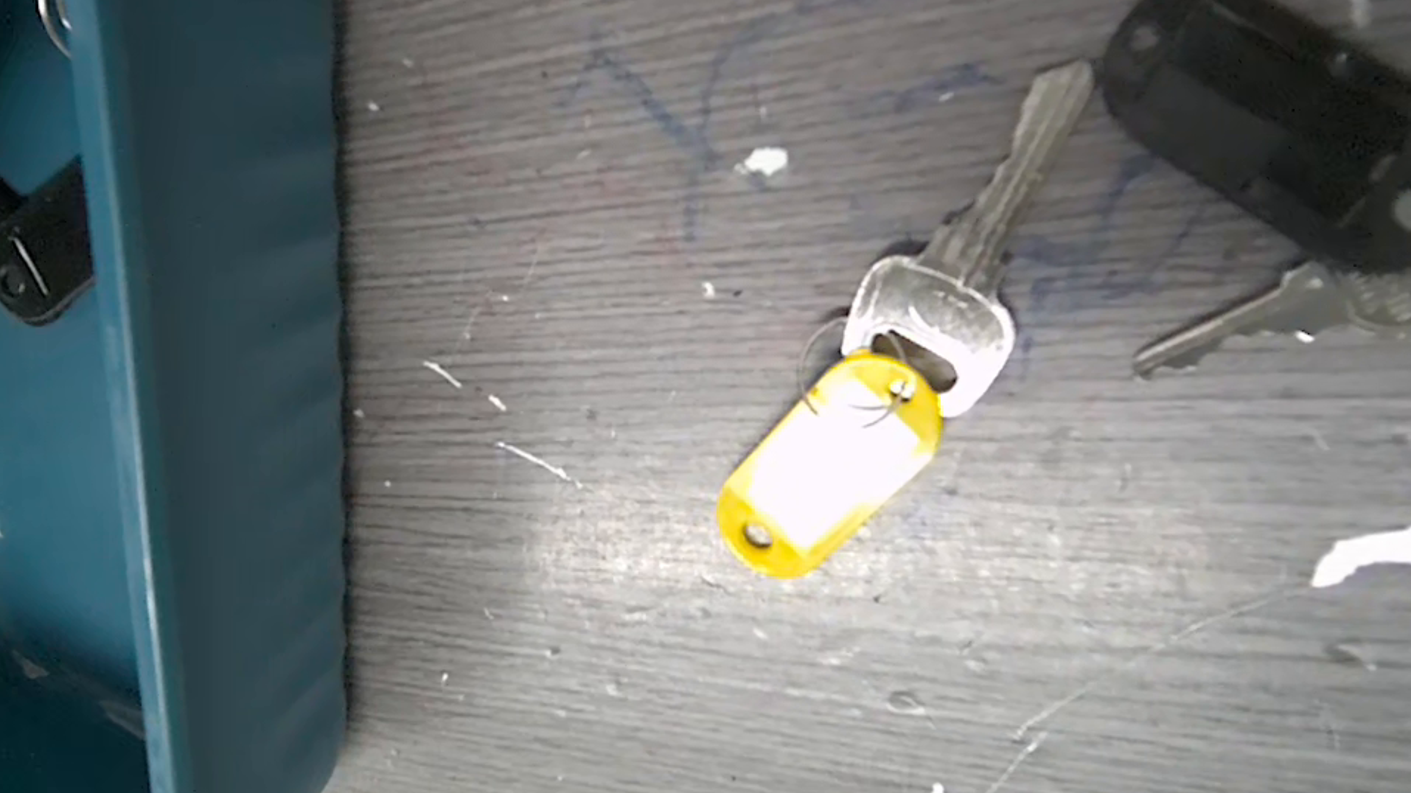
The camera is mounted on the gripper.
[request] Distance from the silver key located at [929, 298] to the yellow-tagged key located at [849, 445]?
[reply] Estimated: 0.027 metres.
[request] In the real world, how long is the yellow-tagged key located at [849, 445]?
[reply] Somewhere around 0.048 metres.
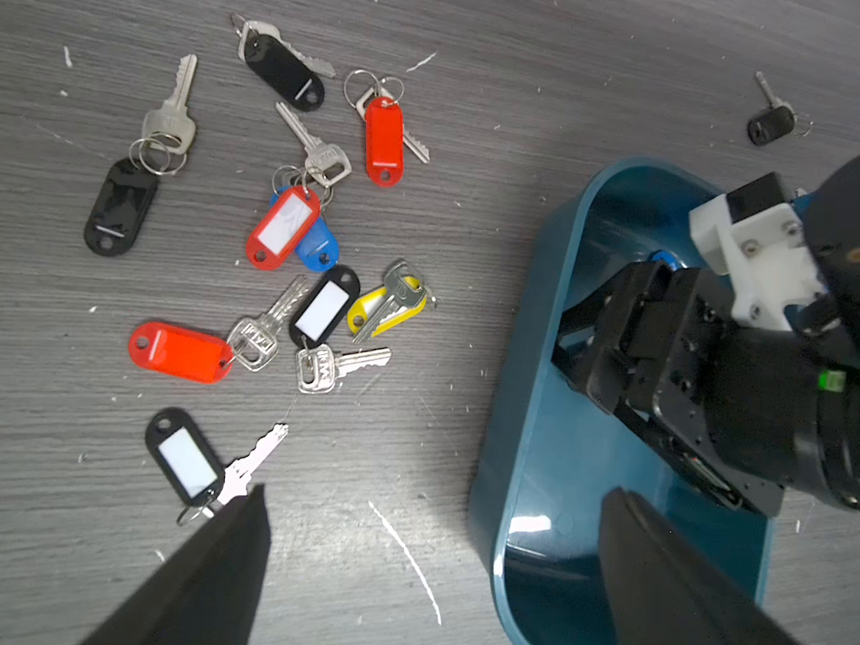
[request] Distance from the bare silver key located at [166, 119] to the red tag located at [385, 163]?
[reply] Estimated: 0.118 metres.
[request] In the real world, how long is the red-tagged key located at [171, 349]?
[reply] Somewhere around 0.051 metres.
